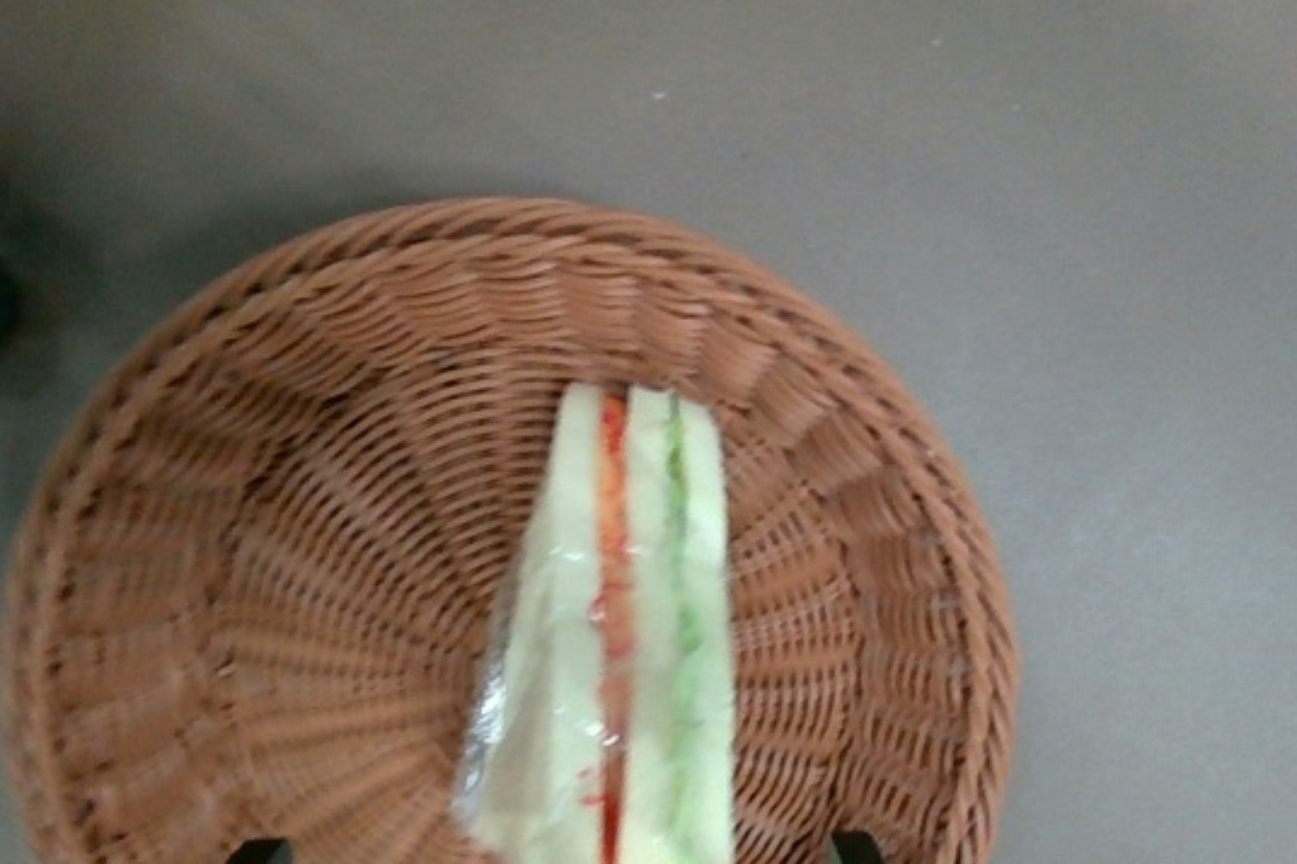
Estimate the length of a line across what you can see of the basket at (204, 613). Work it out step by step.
True span ≈ 28.7 cm
Edge pixels: (3, 623), (1010, 623)
Apparent span = 1010 - 3 = 1007 px
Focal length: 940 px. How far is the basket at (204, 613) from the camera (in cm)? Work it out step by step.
Distance from the camera = focal length · true span / apparent span = 940 · 28.7 / 1007 = 26.8 cm
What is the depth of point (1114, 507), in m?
0.328
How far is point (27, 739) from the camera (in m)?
0.262
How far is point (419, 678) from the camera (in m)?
0.310
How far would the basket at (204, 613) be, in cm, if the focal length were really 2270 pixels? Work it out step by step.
Distance from the camera = focal length · true span / apparent span = 2270 · 28.7 / 1007 = 64.7 cm
